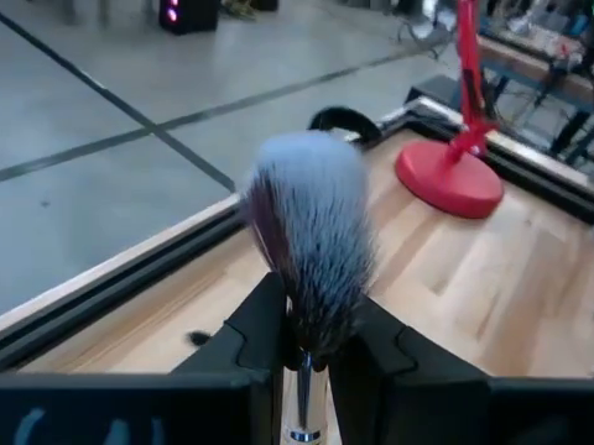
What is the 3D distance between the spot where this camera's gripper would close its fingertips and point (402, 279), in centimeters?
31.2

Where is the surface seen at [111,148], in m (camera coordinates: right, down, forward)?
(-0.883, -0.351, 1.857)

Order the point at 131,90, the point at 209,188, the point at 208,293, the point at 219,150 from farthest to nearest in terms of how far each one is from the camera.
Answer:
the point at 131,90 → the point at 219,150 → the point at 209,188 → the point at 208,293

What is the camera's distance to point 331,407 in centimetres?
27.8

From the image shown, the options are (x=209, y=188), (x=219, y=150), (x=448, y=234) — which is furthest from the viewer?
(x=219, y=150)

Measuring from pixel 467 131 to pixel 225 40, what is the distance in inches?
130.28

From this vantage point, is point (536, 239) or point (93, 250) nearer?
point (536, 239)

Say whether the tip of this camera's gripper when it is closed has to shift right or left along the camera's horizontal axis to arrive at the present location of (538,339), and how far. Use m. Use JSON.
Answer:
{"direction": "right", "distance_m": 0.225}

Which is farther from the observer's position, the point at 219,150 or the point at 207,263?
the point at 219,150

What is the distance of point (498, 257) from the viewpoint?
47.4cm

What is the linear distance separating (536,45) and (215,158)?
1419mm

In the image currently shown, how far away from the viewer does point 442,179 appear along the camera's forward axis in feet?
1.739

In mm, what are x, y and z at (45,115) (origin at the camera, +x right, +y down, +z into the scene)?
(-1258, -535, 1918)

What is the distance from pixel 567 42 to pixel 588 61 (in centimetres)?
19.3

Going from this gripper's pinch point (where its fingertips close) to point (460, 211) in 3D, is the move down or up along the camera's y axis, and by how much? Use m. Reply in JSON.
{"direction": "up", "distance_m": 0.033}

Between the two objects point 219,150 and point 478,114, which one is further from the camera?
point 219,150

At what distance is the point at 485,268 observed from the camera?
0.453 m

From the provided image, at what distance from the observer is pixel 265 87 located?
284.1cm

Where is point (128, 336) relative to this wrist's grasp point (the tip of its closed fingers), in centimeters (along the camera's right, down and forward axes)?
(-12.4, 6.2, 16.8)

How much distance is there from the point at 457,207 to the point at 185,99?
2.222 m

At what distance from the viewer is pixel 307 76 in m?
3.202

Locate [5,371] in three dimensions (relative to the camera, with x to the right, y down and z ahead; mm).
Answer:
(-181, 92, 234)

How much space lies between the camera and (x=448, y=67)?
411.5cm

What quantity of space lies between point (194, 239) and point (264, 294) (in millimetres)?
276

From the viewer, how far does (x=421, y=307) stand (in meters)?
0.381

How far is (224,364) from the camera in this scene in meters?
0.059

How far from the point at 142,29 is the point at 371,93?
1.904m
